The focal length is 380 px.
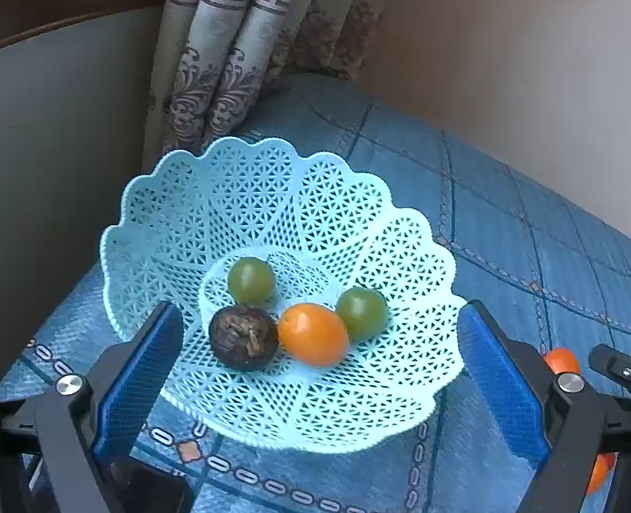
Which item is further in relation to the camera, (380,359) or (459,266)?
(459,266)

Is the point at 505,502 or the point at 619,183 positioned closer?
the point at 505,502

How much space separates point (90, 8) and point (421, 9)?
103.3cm

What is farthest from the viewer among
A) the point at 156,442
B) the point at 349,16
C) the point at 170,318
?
the point at 349,16

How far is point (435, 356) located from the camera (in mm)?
210

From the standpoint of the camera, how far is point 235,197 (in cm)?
26.8

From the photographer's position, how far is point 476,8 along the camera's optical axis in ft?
2.870

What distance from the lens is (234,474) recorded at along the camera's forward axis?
0.558ft

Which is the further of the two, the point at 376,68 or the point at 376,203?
the point at 376,68

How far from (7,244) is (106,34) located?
0.192 metres

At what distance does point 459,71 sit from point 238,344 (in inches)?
44.54

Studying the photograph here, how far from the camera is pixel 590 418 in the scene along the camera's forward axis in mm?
58

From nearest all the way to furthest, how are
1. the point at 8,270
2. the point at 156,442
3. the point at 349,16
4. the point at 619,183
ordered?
the point at 156,442 → the point at 8,270 → the point at 349,16 → the point at 619,183

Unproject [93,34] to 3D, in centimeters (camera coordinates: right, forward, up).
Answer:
(-17.6, 22.2, 16.6)

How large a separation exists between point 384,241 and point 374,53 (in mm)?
995

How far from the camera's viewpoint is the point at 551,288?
1.215ft

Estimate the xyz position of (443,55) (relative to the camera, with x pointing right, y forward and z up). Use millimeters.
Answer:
(398, 998, 605)

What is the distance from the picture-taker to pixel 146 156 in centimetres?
35.0

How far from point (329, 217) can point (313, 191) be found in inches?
0.92

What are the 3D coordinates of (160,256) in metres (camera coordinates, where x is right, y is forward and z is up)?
(-0.093, 0.217, -0.002)

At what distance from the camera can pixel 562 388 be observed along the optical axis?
6.8cm

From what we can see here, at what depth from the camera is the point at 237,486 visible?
0.167 meters

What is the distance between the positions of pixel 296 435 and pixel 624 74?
1.362 meters
